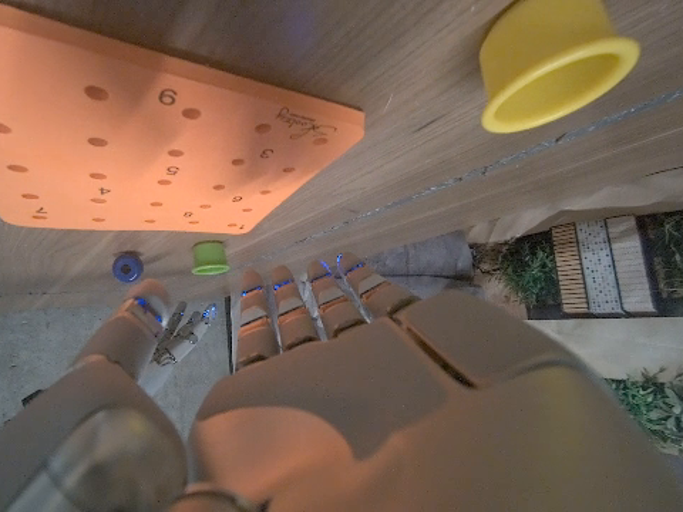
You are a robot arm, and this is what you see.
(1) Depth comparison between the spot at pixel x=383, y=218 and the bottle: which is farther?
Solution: I don't see any bottle in this image.
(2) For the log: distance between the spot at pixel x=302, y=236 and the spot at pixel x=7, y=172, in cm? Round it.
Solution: 33 centimetres
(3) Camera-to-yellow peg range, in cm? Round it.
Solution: 14 centimetres
